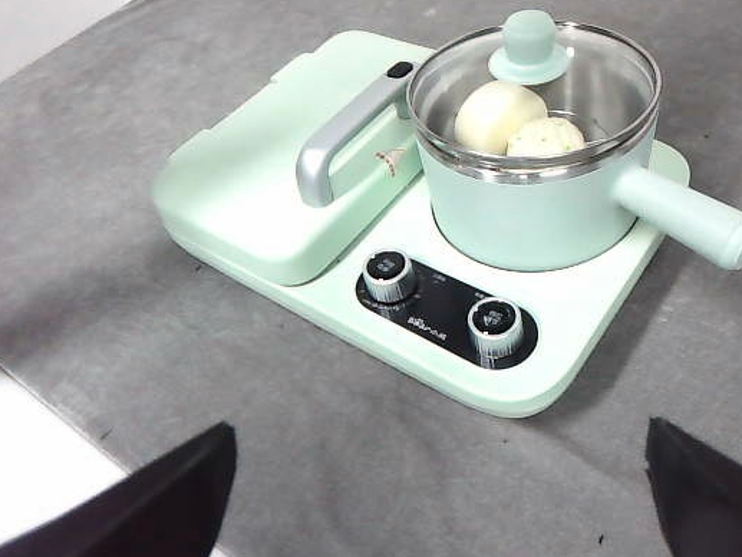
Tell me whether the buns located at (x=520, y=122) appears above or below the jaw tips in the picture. above
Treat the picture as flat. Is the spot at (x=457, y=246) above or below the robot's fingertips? above
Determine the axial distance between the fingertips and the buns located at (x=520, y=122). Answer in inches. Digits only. 13.2
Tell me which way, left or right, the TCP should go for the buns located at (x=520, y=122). right
